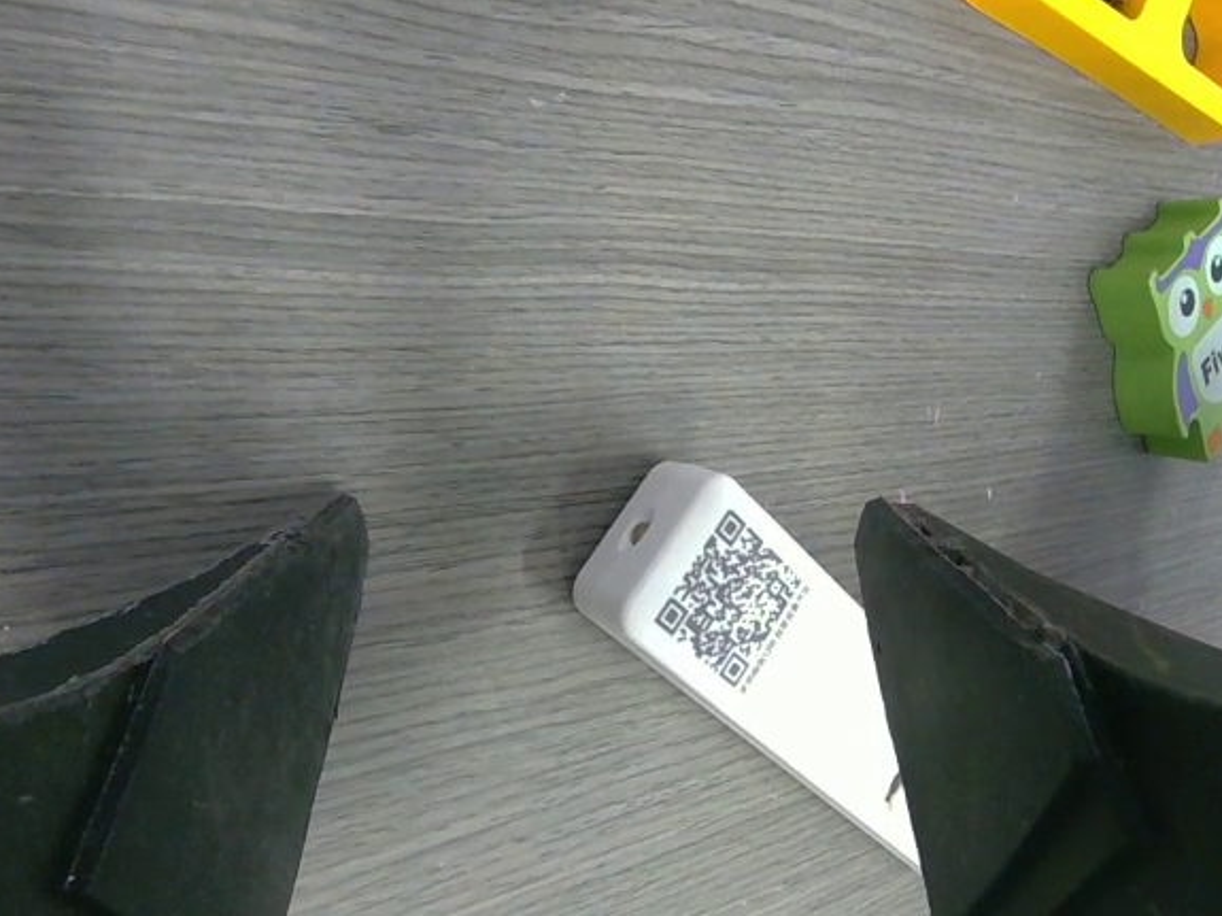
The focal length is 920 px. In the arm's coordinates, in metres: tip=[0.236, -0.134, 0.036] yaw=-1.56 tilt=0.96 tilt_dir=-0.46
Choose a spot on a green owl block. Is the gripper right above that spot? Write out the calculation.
Green owl block: at (1172, 300)
Where the gripper would land: (545, 499)
Offset right in the picture ≈ 0.185 m
Offset up in the picture ≈ 0.043 m
Picture right, in the arm's axes = (cos(yaw), sin(yaw)) = (cos(-1.56), sin(-1.56)) = (0.011, -1.000)
Picture up, in the arm's axes = (-sin(yaw), cos(yaw)) = (1.000, 0.011)
Move = offset right * picture right + offset up * picture up = 0.185 * (0.011, -1.000) + 0.043 * (1.000, 0.011) = (0.045, -0.185) m
New position = tip + move = (0.236, -0.134) + (0.045, -0.185) = (0.281, -0.319) m
Distance to move = sqrt(0.045^2 + (-0.185)^2) = 0.190 m
Lined up (within 0.02 m)? 0.190 >= 0.02, so no
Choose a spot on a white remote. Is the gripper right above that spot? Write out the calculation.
White remote: at (702, 587)
Where the gripper would land: (545, 499)
Offset right in the picture ≈ 0.021 m
Offset up in the picture ≈ -0.015 m
Picture right, in the arm's axes = (cos(yaw), sin(yaw)) = (cos(-1.56), sin(-1.56)) = (0.011, -1.000)
Picture up, in the arm's axes = (-sin(yaw), cos(yaw)) = (1.000, 0.011)
Move = offset right * picture right + offset up * picture up = 0.021 * (0.011, -1.000) + (-0.015) * (1.000, 0.011) = (-0.015, -0.021) m
New position = tip + move = (0.236, -0.134) + (-0.015, -0.021) = (0.221, -0.155) m
Distance to move = sqrt((-0.015)^2 + (-0.021)^2) = 0.026 m
Lined up (within 0.02 m)? 0.026 >= 0.02, so no
